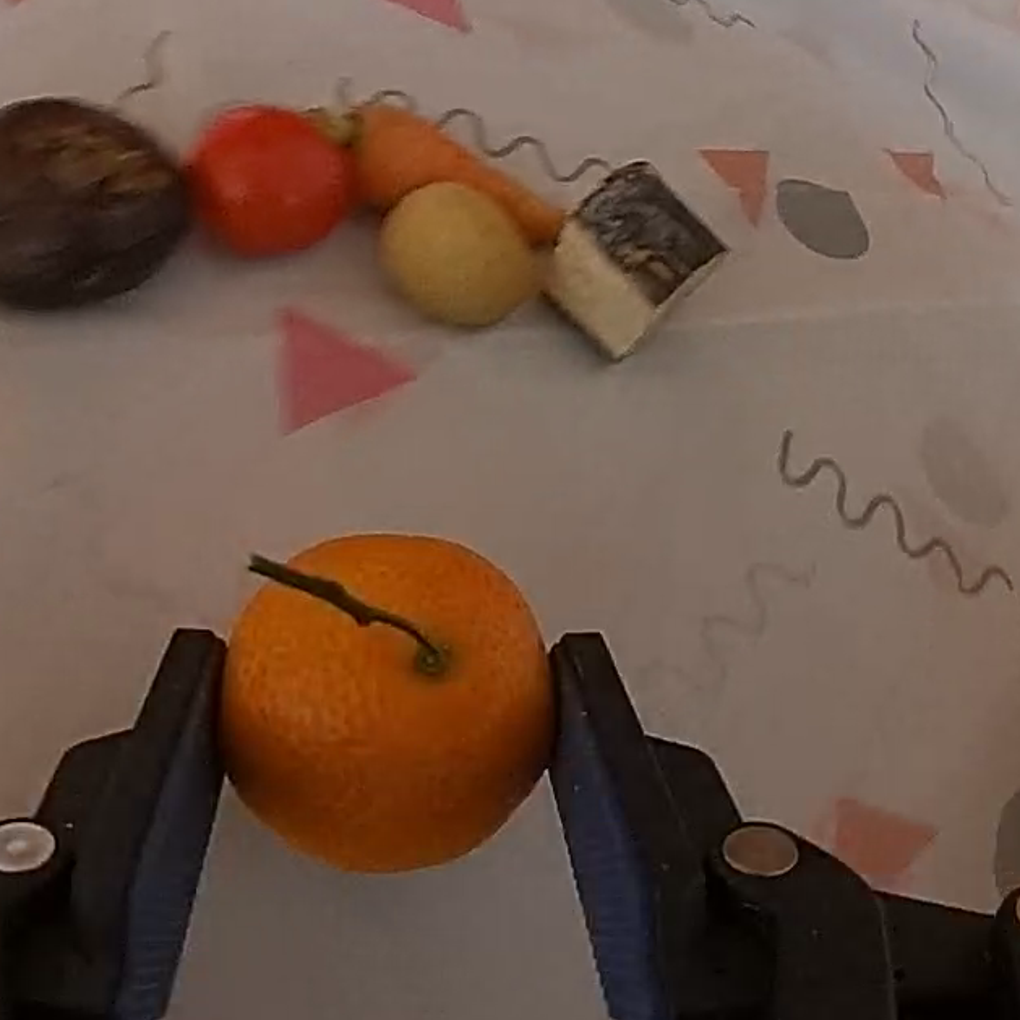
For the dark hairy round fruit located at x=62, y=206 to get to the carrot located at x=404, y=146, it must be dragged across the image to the right.
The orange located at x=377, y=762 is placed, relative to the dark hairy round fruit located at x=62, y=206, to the right in this shot.
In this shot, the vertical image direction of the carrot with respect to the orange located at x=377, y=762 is up.
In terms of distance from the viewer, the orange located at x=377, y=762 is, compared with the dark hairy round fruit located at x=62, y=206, closer.
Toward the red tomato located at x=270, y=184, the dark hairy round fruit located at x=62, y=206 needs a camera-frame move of 3.3 cm right, 0.7 cm up and 1.9 cm forward.
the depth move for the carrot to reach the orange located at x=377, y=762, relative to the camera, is closer
